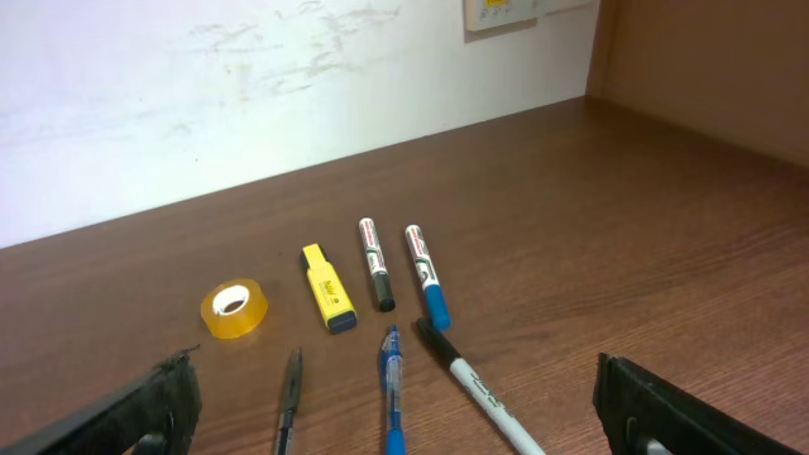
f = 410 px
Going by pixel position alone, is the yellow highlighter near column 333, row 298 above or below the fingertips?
above
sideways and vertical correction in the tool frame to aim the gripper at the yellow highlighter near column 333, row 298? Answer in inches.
left: 2.3 inches; down: 5.1 inches
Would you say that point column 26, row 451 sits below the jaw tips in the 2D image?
yes
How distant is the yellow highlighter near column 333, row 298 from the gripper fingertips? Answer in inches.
about 10.2 inches
